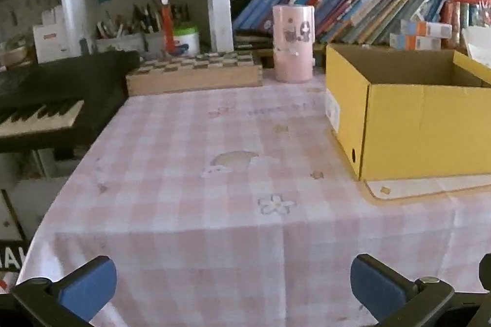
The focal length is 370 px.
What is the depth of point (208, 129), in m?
0.561
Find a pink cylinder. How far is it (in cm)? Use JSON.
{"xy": [294, 21], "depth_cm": 68.2}
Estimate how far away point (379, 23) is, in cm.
87.6
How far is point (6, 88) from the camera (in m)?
0.765
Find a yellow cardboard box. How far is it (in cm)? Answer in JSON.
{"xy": [405, 114], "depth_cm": 35.9}
